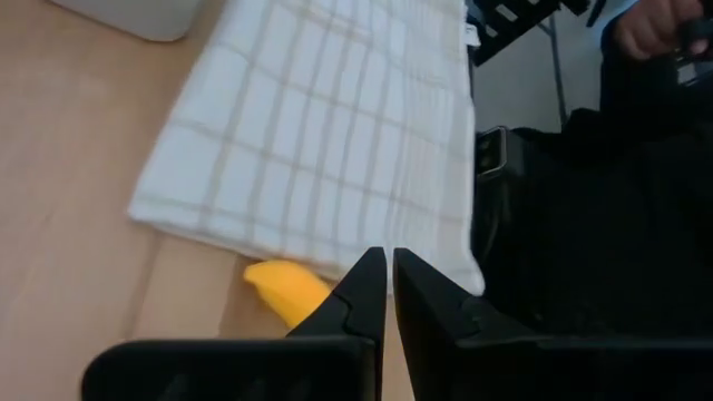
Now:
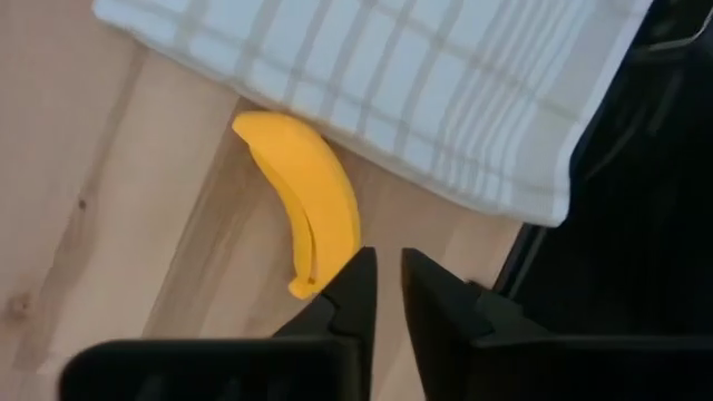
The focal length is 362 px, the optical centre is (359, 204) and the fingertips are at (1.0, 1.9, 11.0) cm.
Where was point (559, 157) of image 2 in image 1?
[462, 248]
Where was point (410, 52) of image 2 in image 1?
[351, 202]
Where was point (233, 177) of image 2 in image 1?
[241, 316]
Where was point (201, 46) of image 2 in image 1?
[217, 223]
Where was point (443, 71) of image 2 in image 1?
[375, 209]
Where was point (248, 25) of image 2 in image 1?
[246, 203]
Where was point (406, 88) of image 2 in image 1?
[356, 225]
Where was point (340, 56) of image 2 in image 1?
[310, 212]
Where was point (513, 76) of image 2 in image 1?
[417, 204]
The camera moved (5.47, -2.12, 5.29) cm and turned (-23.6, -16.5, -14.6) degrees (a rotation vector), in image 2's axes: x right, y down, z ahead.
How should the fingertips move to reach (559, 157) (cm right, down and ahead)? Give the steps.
In image 1: (462, 248)
Lens distortion: small, but the shift is too small to rely on once the turn is undone
Depth by eye ≈ 20.6 cm
Right of the camera = (x - centre x) × depth / focal length = (559 - 359) × 20.6 / 362 = 11.4 cm
Down from the camera = (y - centre y) × depth / focal length = (157 - 204) × 20.6 / 362 = -2.7 cm
From the fingertips = (right, down, depth) - fingertips = (11.4, -2.7, 20.6) - (1.0, 1.9, 11.0) = (10.4, -4.6, 9.6) cm
Is that point where the fingertips would close? no
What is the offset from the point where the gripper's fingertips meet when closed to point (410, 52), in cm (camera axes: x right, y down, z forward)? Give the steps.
In image 1: (351, 202)
Lens distortion: small
Corrected for the turn = (351, 202) rotated by (23.6, 16.5, 14.6) degrees = (484, 53)
Parallax in x = 484 - 410 = 74 px
Pixels from centre = 484 - 359 = 125 px
Depth = (focal length × move right - pixels from centre × move ahead) / parallax = (362 × 5.47 - 125 × 5.29) / 74 = (1980.14 - 661.25) / 74 = 1318.89 / 74 = 17.8 cm
Right of the camera = (x - centre x) × depth / focal length = (410 - 359) × 17.8 / 362 = 2.5 cm
Down from the camera = (y - centre y) × depth / focal length = (52 - 204) × 17.8 / 362 = -7.5 cm
From the fingertips = (right, down, depth) - fingertips = (2.5, -7.5, 17.8) - (1.0, 1.9, 11.0) = (1.5, -9.4, 6.8) cm
Is that point where the fingertips would close? no
